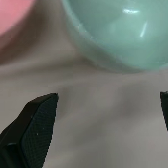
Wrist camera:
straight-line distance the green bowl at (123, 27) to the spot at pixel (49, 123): 16 cm
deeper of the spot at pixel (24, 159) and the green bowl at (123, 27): the green bowl at (123, 27)
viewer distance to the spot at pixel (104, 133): 15 cm
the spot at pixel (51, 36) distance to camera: 16 cm
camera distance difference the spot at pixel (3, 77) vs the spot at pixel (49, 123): 5 cm
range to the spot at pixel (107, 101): 17 cm
